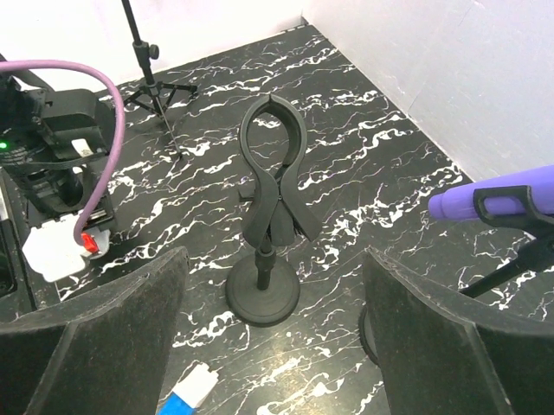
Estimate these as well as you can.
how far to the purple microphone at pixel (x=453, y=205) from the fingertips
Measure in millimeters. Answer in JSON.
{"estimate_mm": 211}
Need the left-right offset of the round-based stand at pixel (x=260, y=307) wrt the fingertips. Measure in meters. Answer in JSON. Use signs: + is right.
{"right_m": -0.022}
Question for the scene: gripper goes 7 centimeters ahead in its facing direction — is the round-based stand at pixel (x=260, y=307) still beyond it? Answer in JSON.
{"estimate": true}
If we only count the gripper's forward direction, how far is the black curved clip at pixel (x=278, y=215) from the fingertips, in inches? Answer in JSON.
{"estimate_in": 2.4}
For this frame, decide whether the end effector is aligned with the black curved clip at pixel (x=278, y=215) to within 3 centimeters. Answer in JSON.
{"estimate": false}
